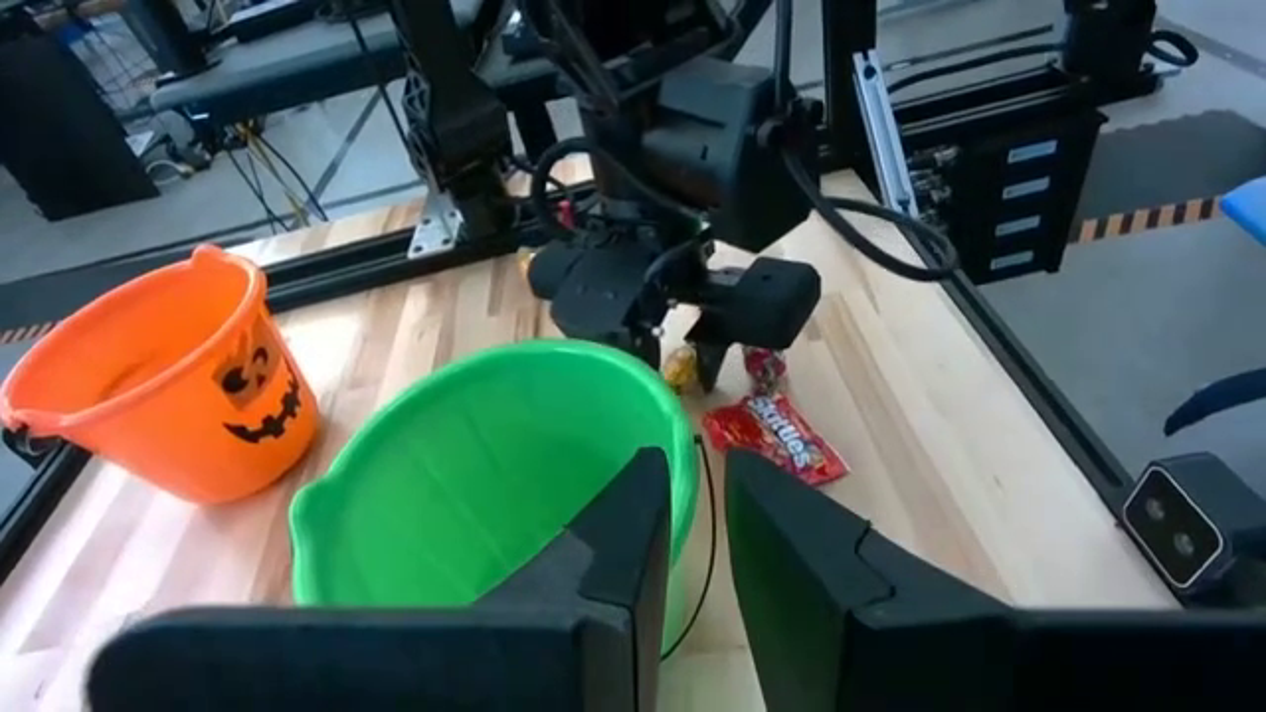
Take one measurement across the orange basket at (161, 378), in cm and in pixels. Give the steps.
Physical size ~ 17.1 cm
Edge pixels: (106, 295), (208, 503)
Apparent size = sqrt((208 - 106)**2 + (503 - 295)**2) = 232 px
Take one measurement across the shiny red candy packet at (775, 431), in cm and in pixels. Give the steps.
Physical size ~ 8.0 cm
Edge pixels: (715, 409), (837, 455)
Apparent size = sqrt((837 - 715)**2 + (455 - 409)**2) = 130 px
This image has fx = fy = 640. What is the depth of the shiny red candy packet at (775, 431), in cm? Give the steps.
Depth = focal length * physical size / apparent size = 640 * 8.0 / 130 = 39.4 cm
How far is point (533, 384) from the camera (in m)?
0.329
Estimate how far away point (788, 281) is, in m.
0.357
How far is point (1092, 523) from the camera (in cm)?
32.3
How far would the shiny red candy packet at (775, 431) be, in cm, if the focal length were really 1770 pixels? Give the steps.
Depth = focal length * physical size / apparent size = 1770 * 8.0 / 130 = 108.9 cm
